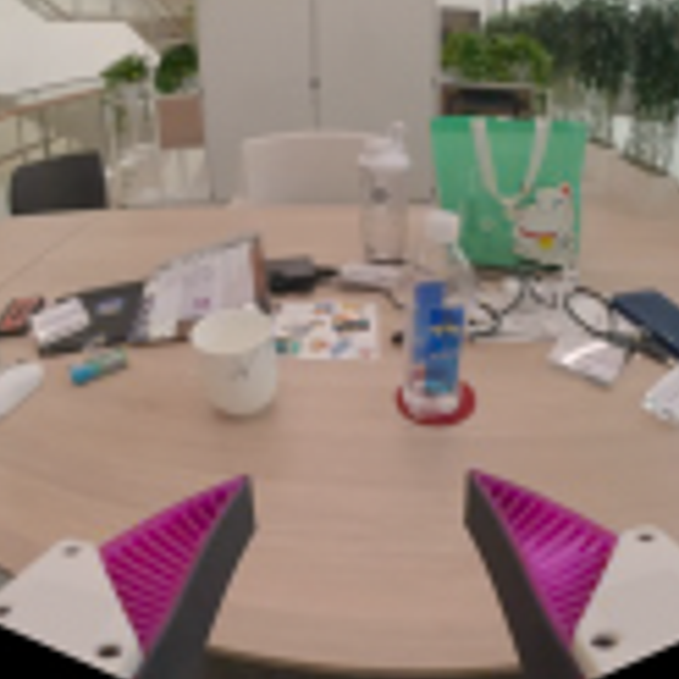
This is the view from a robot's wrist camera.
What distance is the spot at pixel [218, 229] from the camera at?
That's 1.040 meters.
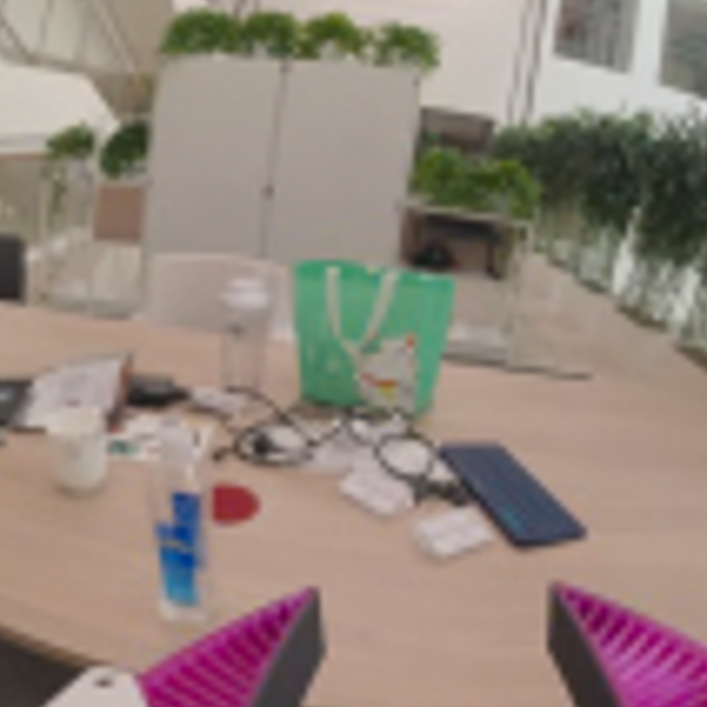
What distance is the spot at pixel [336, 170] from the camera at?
That's 3.201 meters.
